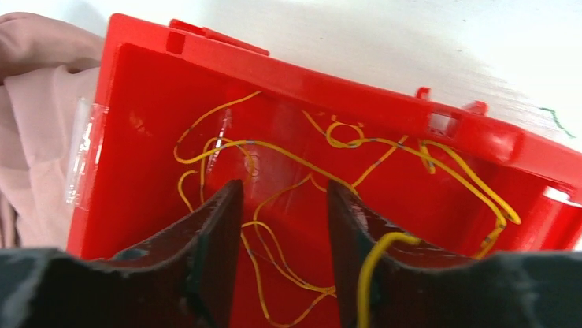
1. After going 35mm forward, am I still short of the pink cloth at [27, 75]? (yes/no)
Yes.
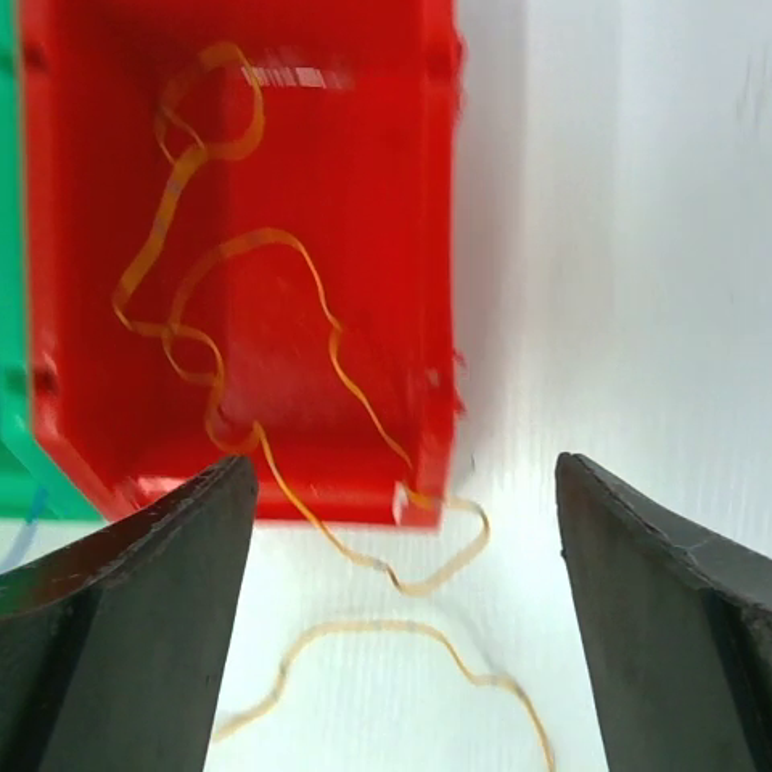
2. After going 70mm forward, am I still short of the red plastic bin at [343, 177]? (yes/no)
Yes.
